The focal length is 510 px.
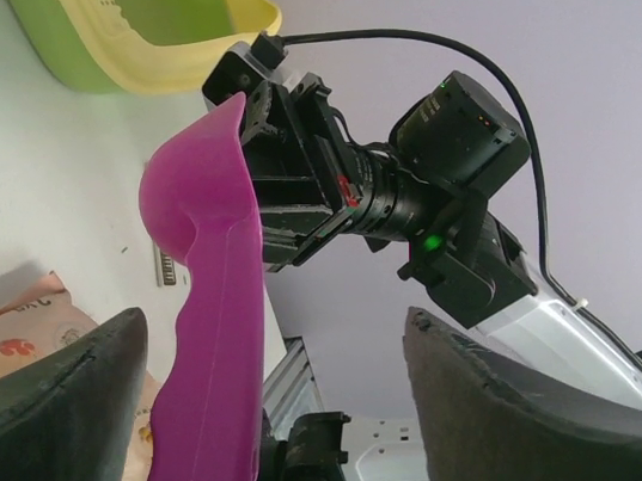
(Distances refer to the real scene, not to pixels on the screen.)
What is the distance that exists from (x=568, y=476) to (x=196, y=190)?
135 millimetres

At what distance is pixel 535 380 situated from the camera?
9.4 centimetres

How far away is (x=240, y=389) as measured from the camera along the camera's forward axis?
0.360 feet

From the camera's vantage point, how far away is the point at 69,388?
86 millimetres

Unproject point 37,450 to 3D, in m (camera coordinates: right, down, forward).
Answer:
(-0.043, 0.032, 0.074)

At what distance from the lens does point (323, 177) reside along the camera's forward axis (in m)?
0.275

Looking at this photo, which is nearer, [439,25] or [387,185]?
[387,185]

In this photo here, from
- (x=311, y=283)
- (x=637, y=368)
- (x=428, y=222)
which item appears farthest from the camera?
(x=311, y=283)

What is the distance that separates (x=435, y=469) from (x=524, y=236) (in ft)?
2.329

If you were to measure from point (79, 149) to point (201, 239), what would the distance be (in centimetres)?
40.9

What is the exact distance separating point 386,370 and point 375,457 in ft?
1.165

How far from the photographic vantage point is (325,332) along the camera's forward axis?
2.898ft

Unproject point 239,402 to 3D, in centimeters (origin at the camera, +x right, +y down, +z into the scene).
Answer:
(-1.7, 3.5, 10.7)

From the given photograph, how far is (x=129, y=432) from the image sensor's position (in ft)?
0.394

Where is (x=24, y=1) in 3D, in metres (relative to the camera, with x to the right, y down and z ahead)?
(-0.264, -0.213, 0.440)

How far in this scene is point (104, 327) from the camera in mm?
119

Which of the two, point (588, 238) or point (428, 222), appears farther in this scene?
point (588, 238)

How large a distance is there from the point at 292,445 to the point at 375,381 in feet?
1.152

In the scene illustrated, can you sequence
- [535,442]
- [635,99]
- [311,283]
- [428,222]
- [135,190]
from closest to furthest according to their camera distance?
[535,442]
[428,222]
[135,190]
[635,99]
[311,283]

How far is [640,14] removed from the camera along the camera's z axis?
0.678m

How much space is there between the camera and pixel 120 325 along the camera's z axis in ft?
0.399

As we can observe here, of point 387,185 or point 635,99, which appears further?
point 635,99

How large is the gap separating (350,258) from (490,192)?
511 mm
